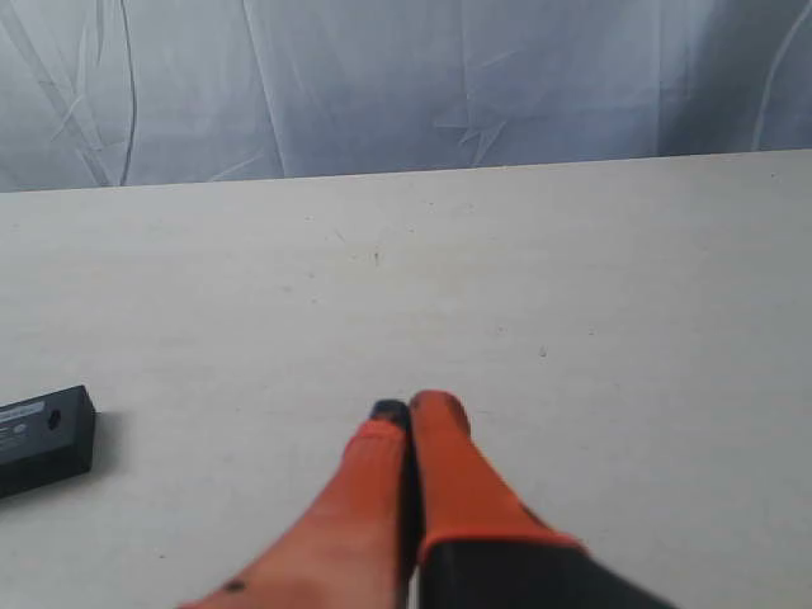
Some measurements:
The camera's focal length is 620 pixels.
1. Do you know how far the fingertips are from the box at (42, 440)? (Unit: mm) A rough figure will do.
310 millimetres
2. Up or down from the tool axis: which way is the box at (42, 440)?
down
